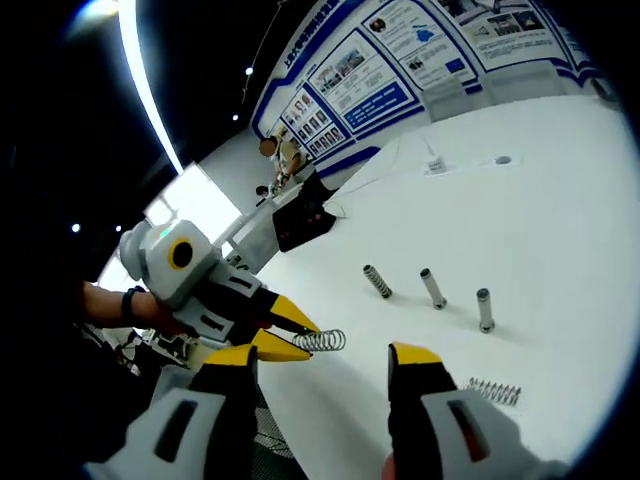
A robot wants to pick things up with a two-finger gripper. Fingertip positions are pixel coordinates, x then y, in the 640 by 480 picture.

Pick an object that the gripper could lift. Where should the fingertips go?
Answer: [[463, 333], [506, 293]]

